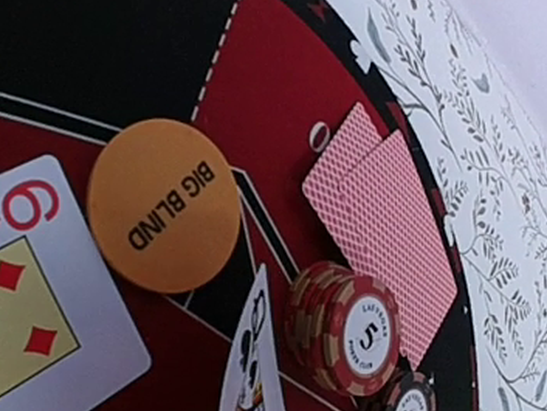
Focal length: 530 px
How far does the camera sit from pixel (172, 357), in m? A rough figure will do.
0.14 m.
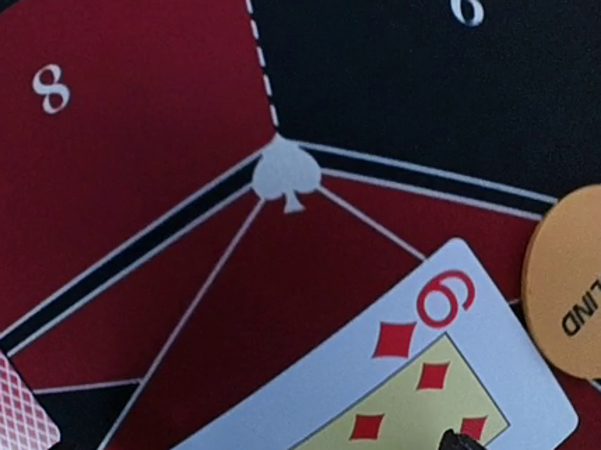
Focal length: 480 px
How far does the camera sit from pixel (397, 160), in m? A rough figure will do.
0.11 m.
